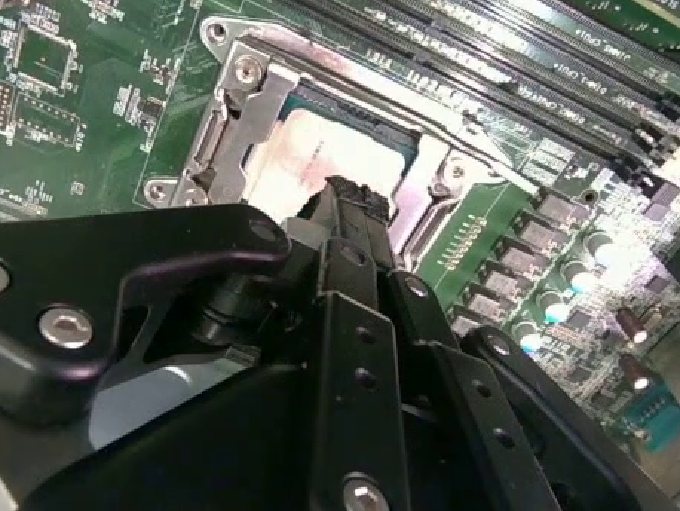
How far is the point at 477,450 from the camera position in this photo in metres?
0.08

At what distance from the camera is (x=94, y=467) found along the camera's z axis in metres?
0.06

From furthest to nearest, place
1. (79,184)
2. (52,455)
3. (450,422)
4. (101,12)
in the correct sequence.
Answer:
1. (79,184)
2. (101,12)
3. (450,422)
4. (52,455)

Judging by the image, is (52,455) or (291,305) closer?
(52,455)

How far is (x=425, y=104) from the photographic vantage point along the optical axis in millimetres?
175

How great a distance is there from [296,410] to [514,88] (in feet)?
0.42

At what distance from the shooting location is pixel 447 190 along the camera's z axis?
18.6 centimetres

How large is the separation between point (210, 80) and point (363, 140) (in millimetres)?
49

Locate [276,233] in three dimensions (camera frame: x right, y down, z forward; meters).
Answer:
(-0.012, -0.004, 0.113)

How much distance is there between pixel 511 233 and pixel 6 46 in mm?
168

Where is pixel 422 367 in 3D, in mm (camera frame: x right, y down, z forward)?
(14, 19, 103)

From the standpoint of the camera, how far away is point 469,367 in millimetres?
100

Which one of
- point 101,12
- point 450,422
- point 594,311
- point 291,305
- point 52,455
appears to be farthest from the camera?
point 594,311

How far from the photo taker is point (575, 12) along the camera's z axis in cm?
16.1

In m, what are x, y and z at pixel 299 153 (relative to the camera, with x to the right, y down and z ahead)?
(-0.012, -0.031, 0.177)

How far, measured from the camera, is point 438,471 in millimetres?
84

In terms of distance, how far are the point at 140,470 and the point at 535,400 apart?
7.3 centimetres

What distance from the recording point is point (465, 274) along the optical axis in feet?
0.68

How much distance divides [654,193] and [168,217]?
0.14 metres

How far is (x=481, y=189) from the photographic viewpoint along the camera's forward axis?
0.19 metres

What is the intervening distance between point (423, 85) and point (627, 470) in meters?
0.11

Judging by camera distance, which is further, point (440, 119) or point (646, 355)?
point (646, 355)

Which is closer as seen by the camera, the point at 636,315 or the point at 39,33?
the point at 39,33
